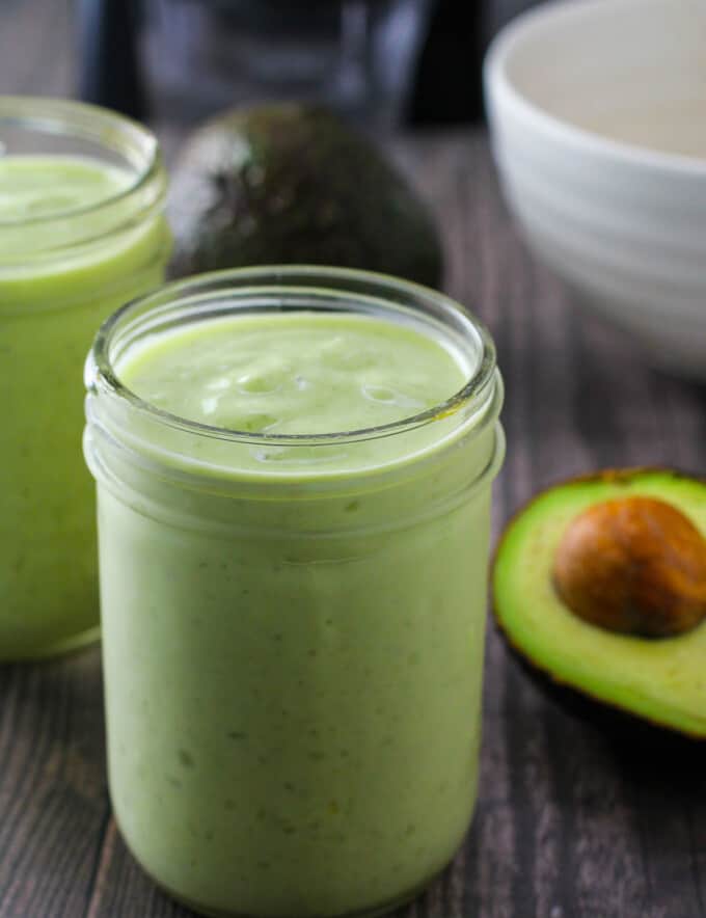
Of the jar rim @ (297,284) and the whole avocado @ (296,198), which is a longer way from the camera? The whole avocado sits farther back.
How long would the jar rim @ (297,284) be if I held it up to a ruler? About 75 mm.
